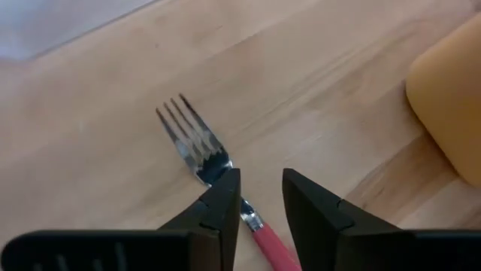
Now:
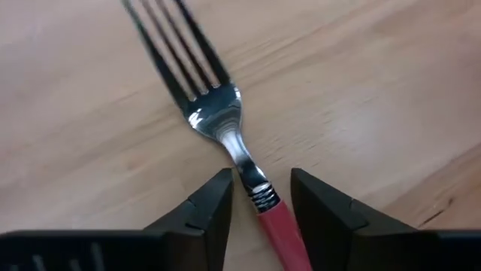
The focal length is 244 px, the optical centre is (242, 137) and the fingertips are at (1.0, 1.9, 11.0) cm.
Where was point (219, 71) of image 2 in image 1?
[214, 143]
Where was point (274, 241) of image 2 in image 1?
[265, 251]
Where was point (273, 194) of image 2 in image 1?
[260, 219]
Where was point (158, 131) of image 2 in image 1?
[176, 188]
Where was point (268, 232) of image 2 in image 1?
[260, 245]
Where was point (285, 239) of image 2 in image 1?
[273, 249]
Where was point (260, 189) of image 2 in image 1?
[251, 215]
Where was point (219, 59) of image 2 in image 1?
[213, 135]
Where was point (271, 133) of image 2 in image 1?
[252, 178]
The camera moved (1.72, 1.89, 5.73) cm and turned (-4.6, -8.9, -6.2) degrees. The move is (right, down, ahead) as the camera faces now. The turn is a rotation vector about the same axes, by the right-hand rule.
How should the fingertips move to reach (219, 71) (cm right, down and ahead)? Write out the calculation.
In image 1: (214, 143)
Lens distortion: small
With the camera's turn undone = (214, 143) rotated by (4.6, 8.9, 6.2) degrees = (253, 122)
Disparity in y = 122 - 71 = 51 px
Pixels from centre = 122 - 137 = -15 px
Depth = (focal length * move down - pixels from centre * move ahead) / disparity = (244 * 1.89 - (-15) * 5.73) / 51 = (461.16 - (-85.95)) / 51 = 547.11 / 51 = 10.7 cm
Right of the camera = (x - centre x) * depth / focal length = (219 - 242) * 10.7 / 244 = -1.0 cm
Down from the camera = (y - centre y) * depth / focal length = (71 - 137) * 10.7 / 244 = -2.9 cm
Offset = (right, down, depth) - fingertips = (-1.0, -2.9, 10.7) - (1.0, 1.9, 11.0) = (-2.0, -4.8, -0.3) cm
Between the fingers? no
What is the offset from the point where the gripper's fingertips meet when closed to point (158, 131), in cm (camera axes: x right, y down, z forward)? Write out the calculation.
In image 1: (176, 188)
Lens distortion: small
With the camera's turn undone = (176, 188) rotated by (4.6, 8.9, 6.2) degrees = (212, 162)
Disparity in x = 212 - 158 = 54 px
Pixels from centre = 212 - 242 = -30 px
Depth = (focal length * move right - pixels from centre * move ahead) / disparity = (244 * 1.72 - (-30) * 5.73) / 54 = (419.68 - (-171.9)) / 54 = 591.58 / 54 = 11.0 cm
Right of the camera = (x - centre x) * depth / focal length = (158 - 242) * 11.0 / 244 = -3.8 cm
Down from the camera = (y - centre y) * depth / focal length = (131 - 137) * 11.0 / 244 = -0.3 cm
Offset = (right, down, depth) - fingertips = (-3.8, -0.3, 11.0) - (1.0, 1.9, 11.0) = (-4.8, -2.2, 0.0) cm
Between the fingers? no
